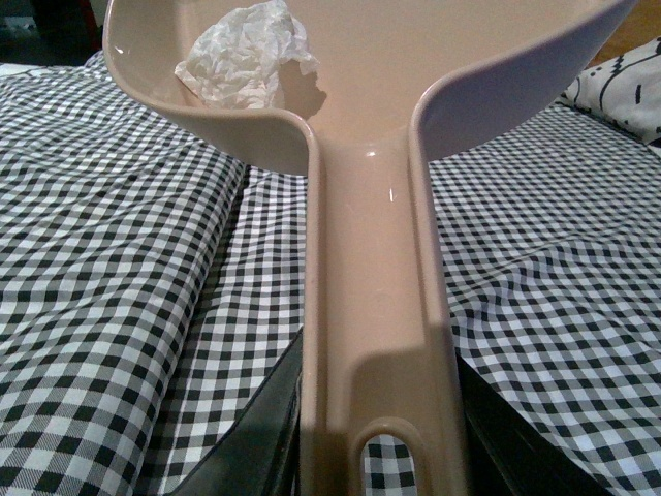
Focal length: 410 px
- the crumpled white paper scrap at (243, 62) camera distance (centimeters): 18
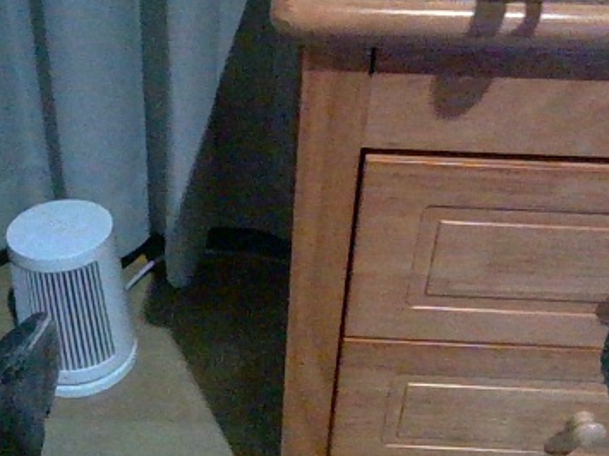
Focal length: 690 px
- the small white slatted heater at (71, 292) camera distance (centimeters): 71
